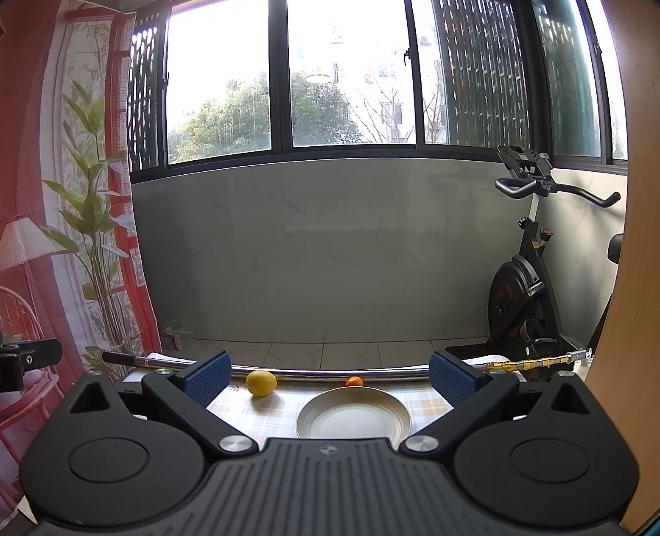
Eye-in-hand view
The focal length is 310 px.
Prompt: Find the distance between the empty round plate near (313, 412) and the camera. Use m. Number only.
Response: 0.53

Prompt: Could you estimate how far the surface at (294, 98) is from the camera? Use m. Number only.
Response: 1.52

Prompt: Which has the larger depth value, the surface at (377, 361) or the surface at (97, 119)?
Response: surface at (377, 361)

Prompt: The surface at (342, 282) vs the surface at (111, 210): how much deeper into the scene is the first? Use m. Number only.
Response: 0.73

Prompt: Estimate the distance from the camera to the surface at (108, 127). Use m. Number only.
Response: 0.82

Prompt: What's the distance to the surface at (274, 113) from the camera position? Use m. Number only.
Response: 1.54

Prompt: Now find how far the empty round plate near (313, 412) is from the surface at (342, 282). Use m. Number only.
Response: 1.11

